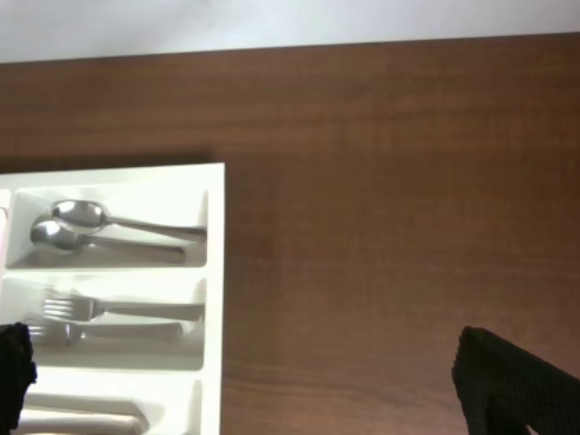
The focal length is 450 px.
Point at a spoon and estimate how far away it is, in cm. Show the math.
Location: (53, 239)
Endpoints: (30, 230), (171, 263)
Size in the image = √((171 − 30)² + (263 − 230)²) = 145 px
Real size ≈ 17.8 cm
Depth = focal length × real size ÷ size in the image = 450 × 17.8 ÷ 145 = 55.2 cm
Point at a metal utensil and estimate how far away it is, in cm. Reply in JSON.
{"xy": [78, 310], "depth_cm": 51.9}
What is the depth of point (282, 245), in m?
0.512
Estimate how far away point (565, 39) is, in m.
0.531
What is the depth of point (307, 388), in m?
0.461
